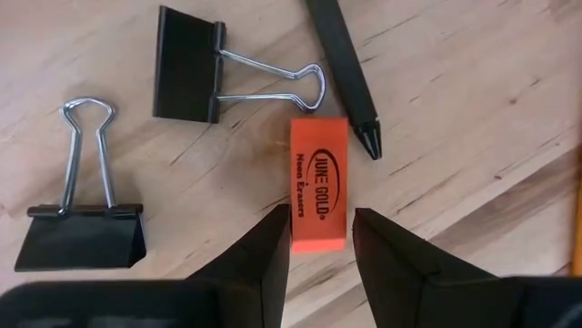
If the camera had to face the black binder clip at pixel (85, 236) squarely, which way would it rotate, left or right? Left
Shifting the orange eraser which way, right or left in the camera view, would widen the horizontal gap between it and the black binder clip? Right
If the screen darkens row by row starting at the bottom, which of the black binder clip or the orange eraser goes dark first? The black binder clip
